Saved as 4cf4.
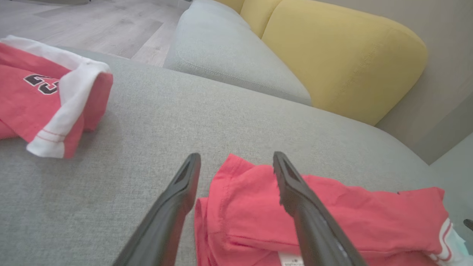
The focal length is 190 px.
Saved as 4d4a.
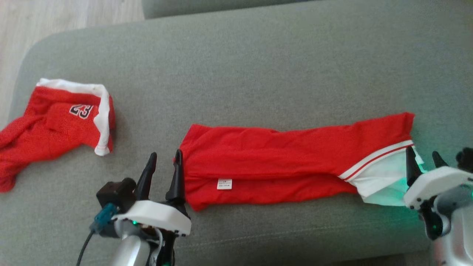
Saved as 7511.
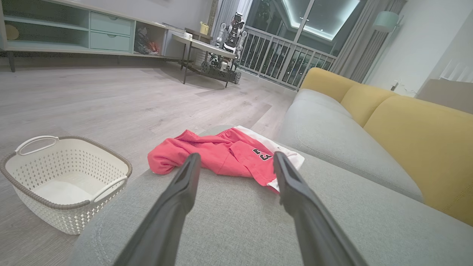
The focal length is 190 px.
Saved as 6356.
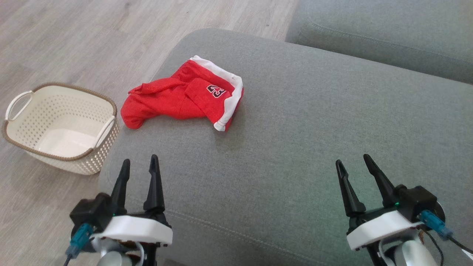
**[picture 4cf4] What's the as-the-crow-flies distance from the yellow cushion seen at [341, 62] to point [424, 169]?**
45.2 cm

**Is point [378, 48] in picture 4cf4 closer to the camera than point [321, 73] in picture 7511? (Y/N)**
Y

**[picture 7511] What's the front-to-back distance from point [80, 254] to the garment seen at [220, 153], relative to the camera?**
14.3 cm

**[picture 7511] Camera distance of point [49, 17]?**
141.0 cm

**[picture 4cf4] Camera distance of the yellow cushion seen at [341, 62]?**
71.3 cm

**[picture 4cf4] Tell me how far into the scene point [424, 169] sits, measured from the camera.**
48.6 cm

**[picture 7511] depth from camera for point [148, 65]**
246.8 cm

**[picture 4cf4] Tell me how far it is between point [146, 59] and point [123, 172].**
129.6 cm

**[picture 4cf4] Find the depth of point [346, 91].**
70.7 cm

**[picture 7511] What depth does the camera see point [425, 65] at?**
168.0 cm

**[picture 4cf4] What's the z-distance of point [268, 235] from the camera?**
15.4 cm

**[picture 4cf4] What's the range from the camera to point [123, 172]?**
17.3 cm

